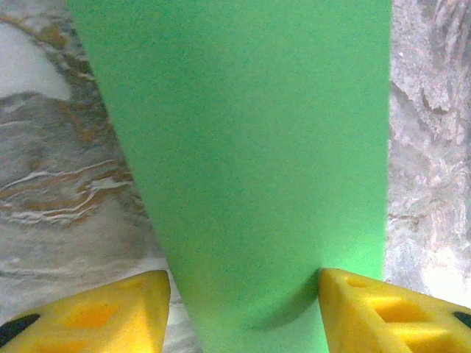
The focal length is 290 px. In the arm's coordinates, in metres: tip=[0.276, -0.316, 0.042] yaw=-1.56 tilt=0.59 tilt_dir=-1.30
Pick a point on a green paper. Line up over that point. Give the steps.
Green paper: at (247, 106)
Spot straight below the gripper: (243, 285)
Gap right in the picture ~ -0.004 m
Gap up in the picture ~ 0.057 m
Picture right, in the arm's axes = (cos(yaw), sin(yaw)) = (cos(-1.56), sin(-1.56)) = (0.011, -1.000)
Picture up, in the arm's axes = (-sin(yaw), cos(yaw)) = (1.000, 0.011)
Move = gap right * picture right + gap up * picture up = -0.004 * (0.011, -1.000) + 0.057 * (1.000, 0.011) = (0.057, 0.005) m
Target = tip + move = (0.276, -0.316) + (0.057, 0.005) = (0.333, -0.311) m
Distance to move = sqrt(0.057**2 + 0.005**2) = 0.057 m
Lined up before moving (within 0.02 m)? 0.057 >= 0.02, so no
